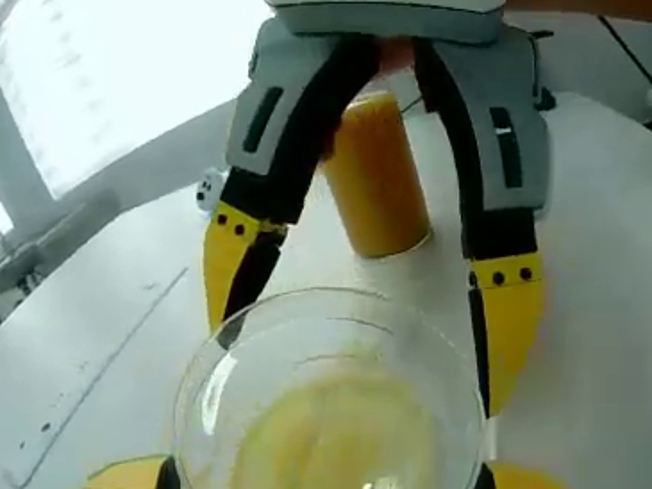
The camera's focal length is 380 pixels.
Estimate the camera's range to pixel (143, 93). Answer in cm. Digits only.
128.4
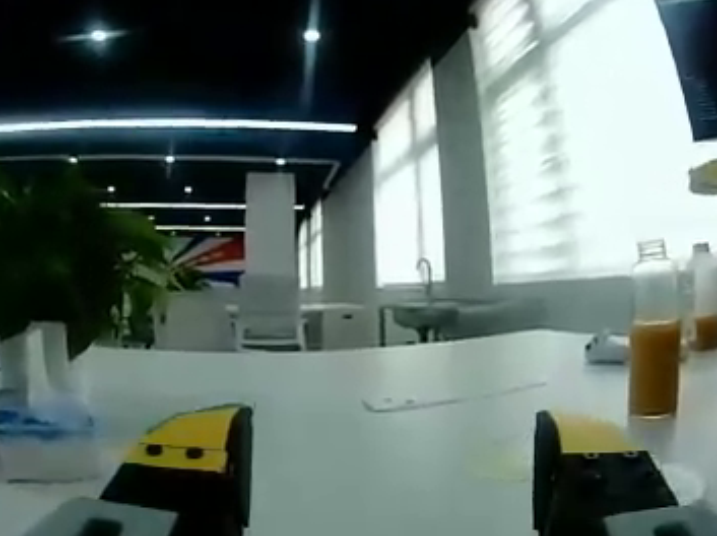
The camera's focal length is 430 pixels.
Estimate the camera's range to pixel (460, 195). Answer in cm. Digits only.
292.6
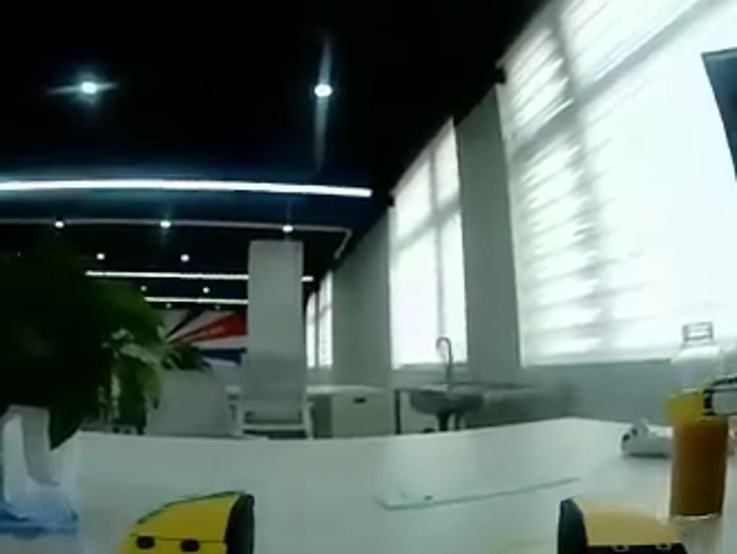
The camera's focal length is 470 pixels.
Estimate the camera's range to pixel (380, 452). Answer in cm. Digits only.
101.1
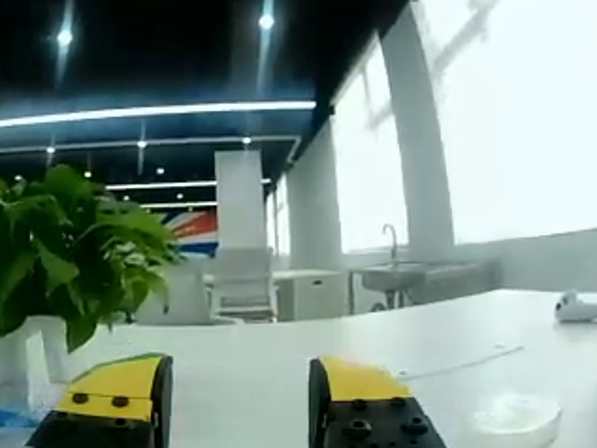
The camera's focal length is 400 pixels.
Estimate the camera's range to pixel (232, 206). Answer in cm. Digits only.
503.2
